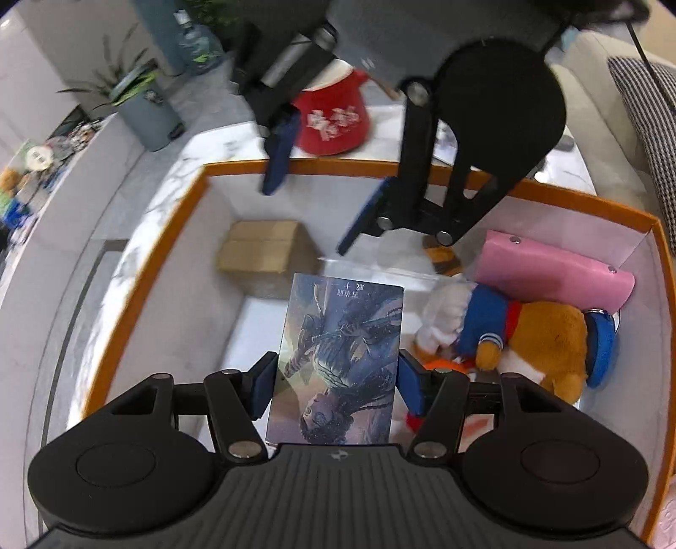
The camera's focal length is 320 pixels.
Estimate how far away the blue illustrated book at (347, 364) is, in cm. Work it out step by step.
Physical size ≈ 4.9 cm
Edge pixels: (279, 358), (396, 370)
Size in pixels = √((396 − 279)² + (370 − 358)²) = 118 px
Depth = focal length × physical size / size in pixels = 320 × 4.9 / 118 = 13.3 cm
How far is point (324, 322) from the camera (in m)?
0.132
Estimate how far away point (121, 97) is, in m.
1.015
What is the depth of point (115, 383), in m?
0.178
